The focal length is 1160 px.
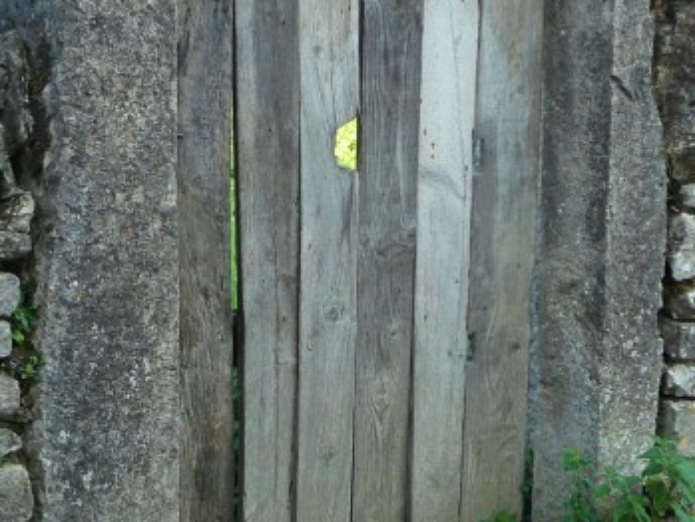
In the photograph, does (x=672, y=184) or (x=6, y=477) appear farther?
(x=672, y=184)

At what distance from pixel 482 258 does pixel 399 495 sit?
2.52 feet

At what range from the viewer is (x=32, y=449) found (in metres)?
2.60

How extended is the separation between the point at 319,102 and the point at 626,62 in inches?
37.3

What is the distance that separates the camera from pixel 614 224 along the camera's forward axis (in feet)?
11.8

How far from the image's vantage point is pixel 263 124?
10.3 ft

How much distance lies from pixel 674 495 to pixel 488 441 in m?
0.56

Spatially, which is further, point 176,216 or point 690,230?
point 690,230

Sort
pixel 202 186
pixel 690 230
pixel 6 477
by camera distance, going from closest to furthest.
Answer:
pixel 6 477
pixel 202 186
pixel 690 230

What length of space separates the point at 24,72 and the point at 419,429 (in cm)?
169

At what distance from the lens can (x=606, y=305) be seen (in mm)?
3631

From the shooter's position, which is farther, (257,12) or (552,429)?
(552,429)

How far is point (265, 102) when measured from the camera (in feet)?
10.3

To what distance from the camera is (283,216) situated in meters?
3.21

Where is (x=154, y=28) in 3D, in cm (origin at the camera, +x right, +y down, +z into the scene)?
(-44, -53, 261)

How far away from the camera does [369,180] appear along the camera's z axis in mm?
3359

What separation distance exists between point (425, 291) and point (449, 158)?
40 centimetres

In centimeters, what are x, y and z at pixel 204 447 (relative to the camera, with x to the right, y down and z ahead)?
(-40, 51, 321)

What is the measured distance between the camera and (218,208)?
3.10 m

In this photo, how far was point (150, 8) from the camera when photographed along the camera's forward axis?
2594 mm

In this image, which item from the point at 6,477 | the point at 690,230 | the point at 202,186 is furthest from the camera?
the point at 690,230

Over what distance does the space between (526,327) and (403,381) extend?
18.9 inches

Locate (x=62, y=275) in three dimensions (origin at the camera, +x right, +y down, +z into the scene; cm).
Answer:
(-64, 3, 256)
